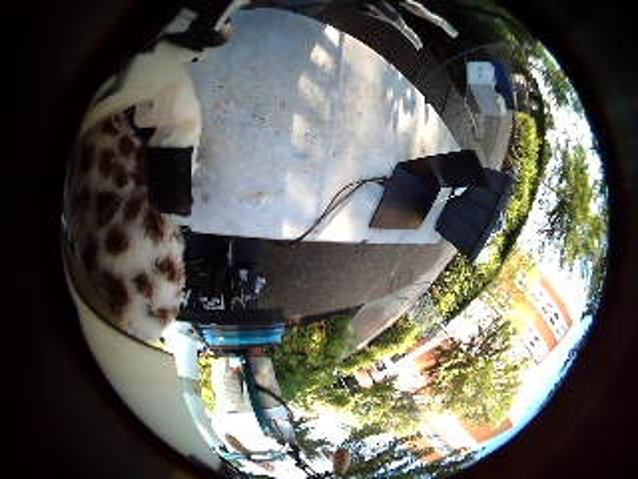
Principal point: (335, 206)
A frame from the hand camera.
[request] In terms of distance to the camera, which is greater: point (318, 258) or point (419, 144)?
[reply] point (318, 258)
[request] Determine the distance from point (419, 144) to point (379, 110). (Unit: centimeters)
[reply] 21.2
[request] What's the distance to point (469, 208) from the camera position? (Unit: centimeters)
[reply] 58.6
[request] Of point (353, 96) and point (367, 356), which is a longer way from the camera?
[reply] point (367, 356)
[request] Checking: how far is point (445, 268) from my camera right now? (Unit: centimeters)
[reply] 323.8
